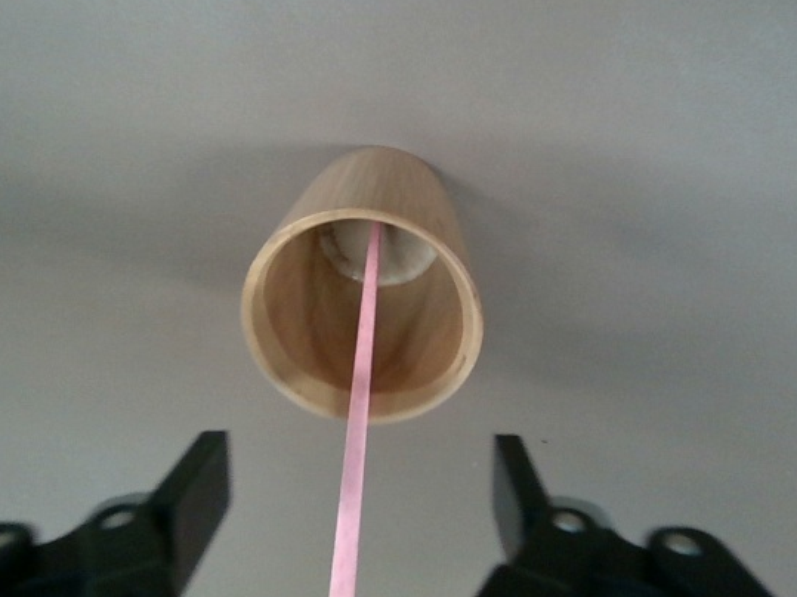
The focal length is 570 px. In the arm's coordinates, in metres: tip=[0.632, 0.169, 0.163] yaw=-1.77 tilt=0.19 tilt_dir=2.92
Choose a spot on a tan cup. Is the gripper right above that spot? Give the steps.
Tan cup: pixel (302, 287)
Spot straight below the gripper: (371, 379)
Gap right in the image ≈ -0.030 m
Gap up in the image ≈ 0.018 m
Image right, in the arm's axes = (cos(yaw), sin(yaw)) = (cos(-1.77), sin(-1.77)) = (-0.198, -0.980)
Image up, in the arm's axes = (-sin(yaw), cos(yaw)) = (0.980, -0.198)
Move = gap right × image right + gap up × image up = -0.030 × (-0.198, -0.980) + 0.018 × (0.980, -0.198) = (0.024, 0.026) m
Goal = tip + move = (0.632, 0.169) + (0.024, 0.026) = (0.656, 0.195) m
Distance to move = √(0.024² + 0.026²) = 0.035 m
Lined up (within 0.02 m)? 0.035 ≥ 0.02, so no
